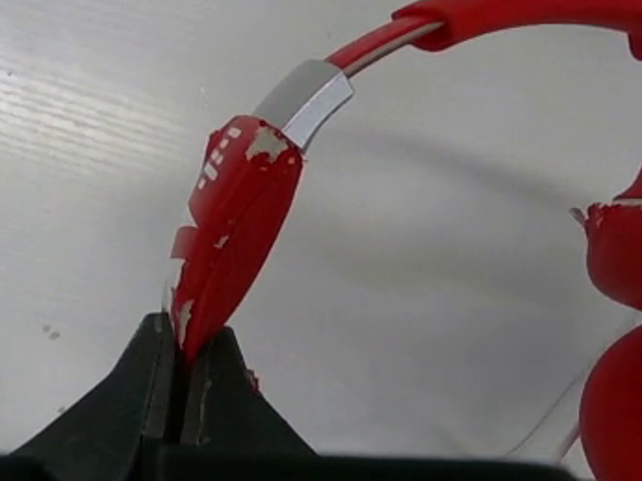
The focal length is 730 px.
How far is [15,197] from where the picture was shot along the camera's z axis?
1.099ft

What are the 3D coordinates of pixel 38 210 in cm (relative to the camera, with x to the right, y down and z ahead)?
(-13.6, -1.4, 33.8)

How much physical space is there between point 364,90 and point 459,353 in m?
0.14

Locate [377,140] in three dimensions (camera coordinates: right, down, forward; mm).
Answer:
(27, -50, 373)

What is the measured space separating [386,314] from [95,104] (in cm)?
17.9

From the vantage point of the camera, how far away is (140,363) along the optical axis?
0.11 m

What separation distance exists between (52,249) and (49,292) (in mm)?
21

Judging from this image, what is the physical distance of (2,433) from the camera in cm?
34.3

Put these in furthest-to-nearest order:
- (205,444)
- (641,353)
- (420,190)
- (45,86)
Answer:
(420,190) > (45,86) > (641,353) > (205,444)

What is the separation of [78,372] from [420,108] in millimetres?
215

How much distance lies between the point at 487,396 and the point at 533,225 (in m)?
0.09

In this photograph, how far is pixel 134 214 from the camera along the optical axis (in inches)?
13.72

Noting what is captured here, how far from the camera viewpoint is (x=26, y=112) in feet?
1.09

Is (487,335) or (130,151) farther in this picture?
(487,335)

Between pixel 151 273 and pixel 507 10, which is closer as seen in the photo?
pixel 507 10

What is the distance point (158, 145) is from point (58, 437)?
10.97 inches

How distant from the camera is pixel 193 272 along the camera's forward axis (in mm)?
124

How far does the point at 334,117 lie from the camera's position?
367mm

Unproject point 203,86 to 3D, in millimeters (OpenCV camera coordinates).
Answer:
(-57, -75, 351)

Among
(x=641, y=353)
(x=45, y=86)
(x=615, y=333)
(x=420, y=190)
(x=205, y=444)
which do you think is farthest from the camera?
(x=615, y=333)

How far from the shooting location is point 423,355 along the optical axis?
1.270 feet

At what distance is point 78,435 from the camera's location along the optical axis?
8.4 centimetres

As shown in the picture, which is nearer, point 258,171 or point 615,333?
point 258,171
